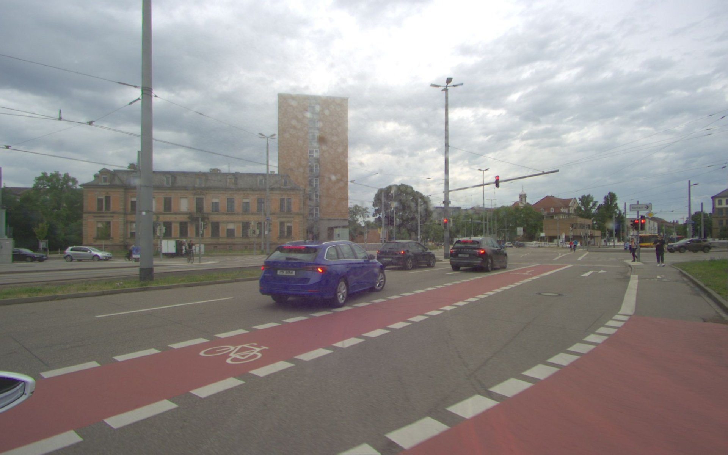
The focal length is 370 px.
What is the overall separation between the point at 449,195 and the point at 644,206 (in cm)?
1443

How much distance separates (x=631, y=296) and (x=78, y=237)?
90.0 m

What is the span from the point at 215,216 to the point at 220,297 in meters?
60.8

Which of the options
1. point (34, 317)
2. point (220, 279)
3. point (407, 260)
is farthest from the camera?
point (407, 260)

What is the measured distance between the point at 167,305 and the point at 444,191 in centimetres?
2499

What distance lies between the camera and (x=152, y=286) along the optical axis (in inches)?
429

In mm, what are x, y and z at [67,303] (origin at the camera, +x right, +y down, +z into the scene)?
(-6665, 1502, 8354)

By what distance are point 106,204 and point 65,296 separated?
64218 millimetres

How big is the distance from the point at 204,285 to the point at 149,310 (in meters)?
4.25

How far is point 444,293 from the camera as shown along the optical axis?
10.9 meters

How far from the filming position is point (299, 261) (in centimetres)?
761

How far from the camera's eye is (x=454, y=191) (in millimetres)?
29854

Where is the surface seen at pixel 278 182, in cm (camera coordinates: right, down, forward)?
(-1571, -917, 6820)

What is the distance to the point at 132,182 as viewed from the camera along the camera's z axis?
6352 cm

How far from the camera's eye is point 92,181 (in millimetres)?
62125

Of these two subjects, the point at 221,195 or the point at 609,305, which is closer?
the point at 609,305

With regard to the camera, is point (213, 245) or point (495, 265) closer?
point (495, 265)

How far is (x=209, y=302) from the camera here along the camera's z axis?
8.72m

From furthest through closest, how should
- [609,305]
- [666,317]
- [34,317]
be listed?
[609,305] > [666,317] > [34,317]

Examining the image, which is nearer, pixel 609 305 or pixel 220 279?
pixel 609 305

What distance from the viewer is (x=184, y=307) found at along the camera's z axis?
319 inches

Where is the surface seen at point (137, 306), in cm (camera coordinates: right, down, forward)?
(-495, 152, 813)

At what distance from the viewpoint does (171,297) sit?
9.43 meters
